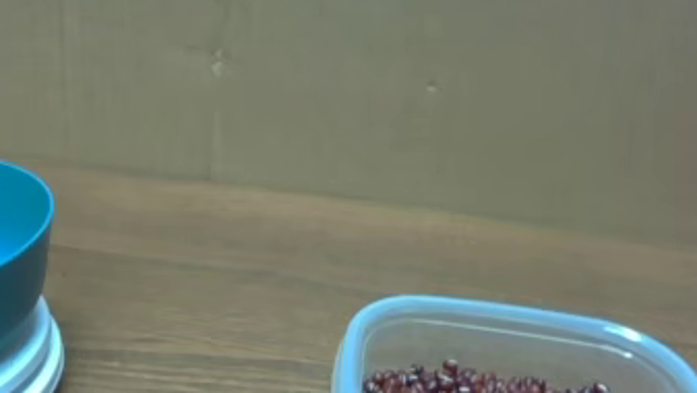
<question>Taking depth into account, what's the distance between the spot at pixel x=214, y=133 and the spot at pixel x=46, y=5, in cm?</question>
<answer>Around 19.0 cm, point to point.</answer>
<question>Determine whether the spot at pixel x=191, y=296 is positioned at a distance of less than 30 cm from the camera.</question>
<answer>No</answer>
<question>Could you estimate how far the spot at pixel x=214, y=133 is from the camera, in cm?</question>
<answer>Somewhere near 61.8 cm.</answer>
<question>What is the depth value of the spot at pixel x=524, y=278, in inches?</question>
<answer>The camera is 20.7 in from the spot at pixel x=524, y=278.</answer>
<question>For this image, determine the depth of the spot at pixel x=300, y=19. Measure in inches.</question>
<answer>That's 22.6 in.</answer>
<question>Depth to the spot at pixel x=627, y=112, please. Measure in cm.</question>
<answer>58.2 cm.</answer>
